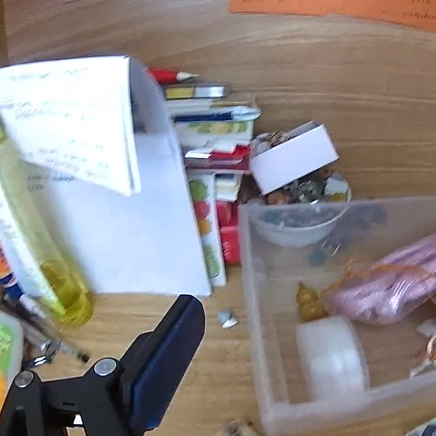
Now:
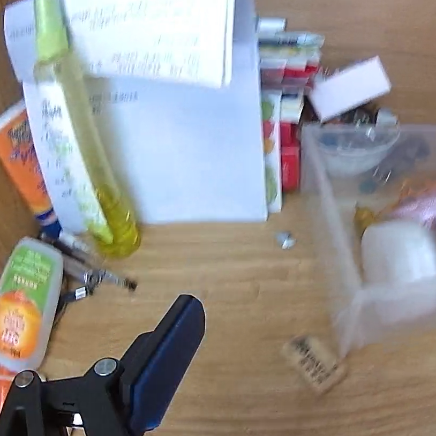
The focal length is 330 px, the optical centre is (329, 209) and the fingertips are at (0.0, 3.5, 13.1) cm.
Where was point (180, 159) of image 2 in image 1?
[120, 238]
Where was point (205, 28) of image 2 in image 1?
[108, 136]
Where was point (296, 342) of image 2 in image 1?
[230, 429]
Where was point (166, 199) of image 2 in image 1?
[113, 271]
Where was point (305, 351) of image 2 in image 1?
out of view
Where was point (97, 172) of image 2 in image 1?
[43, 249]
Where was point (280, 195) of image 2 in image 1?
[224, 272]
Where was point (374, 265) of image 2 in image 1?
[303, 364]
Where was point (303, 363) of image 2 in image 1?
out of view
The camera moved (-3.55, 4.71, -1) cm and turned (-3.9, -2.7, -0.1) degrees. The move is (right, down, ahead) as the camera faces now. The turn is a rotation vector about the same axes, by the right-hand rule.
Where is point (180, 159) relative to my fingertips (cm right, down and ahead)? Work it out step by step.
Same point in image 1: (120, 238)
Lens distortion: too large to triangulate
Depth by eye ≈ 24.0 cm
Right of the camera ≈ -11.7 cm
Down from the camera ≈ -4.0 cm
Offset = (right, down, depth) - fingertips = (-11.7, -4.0, 24.0) - (0.0, 3.5, 13.1) = (-11.7, -7.5, 10.9) cm
Is that point where the fingertips would close? no
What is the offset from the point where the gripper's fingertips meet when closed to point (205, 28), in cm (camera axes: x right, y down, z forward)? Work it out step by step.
Same point in image 1: (108, 136)
Lens distortion: too large to triangulate
Depth by eye ≈ 13.9 cm
Right of the camera ≈ -6.2 cm
Down from the camera ≈ -9.1 cm
Offset = (right, down, depth) - fingertips = (-6.2, -9.1, 13.9) - (0.0, 3.5, 13.1) = (-6.2, -12.6, 0.8) cm
Is that point where the fingertips would close? no
